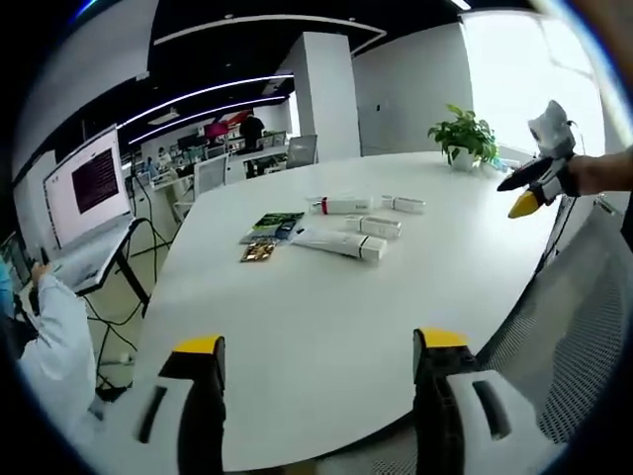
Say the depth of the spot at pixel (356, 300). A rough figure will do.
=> I'd estimate 28 cm.
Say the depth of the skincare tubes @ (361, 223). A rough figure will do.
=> I'd estimate 43 cm.
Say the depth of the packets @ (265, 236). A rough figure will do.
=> I'd estimate 47 cm.
